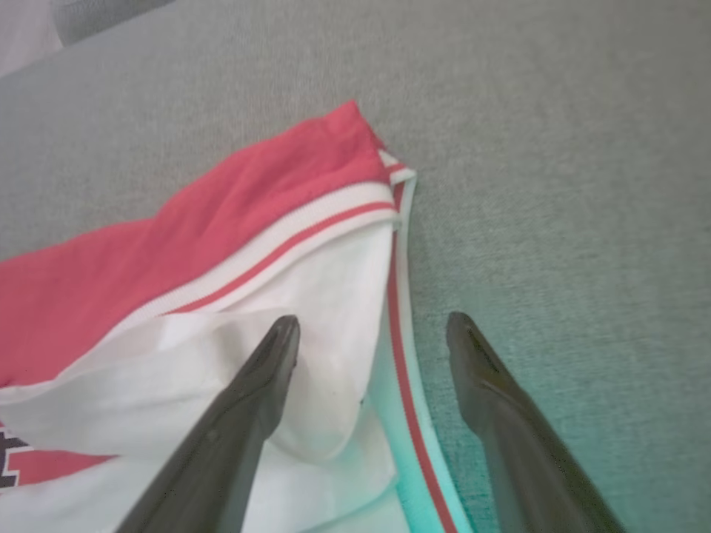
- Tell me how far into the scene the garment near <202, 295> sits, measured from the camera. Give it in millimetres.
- 137 millimetres
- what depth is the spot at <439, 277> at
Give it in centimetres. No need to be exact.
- 13 centimetres
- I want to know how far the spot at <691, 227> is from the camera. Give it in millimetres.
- 120 millimetres
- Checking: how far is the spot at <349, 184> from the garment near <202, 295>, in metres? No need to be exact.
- 0.07 metres
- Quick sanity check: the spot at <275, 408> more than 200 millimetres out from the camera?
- no
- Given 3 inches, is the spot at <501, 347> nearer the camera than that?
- no
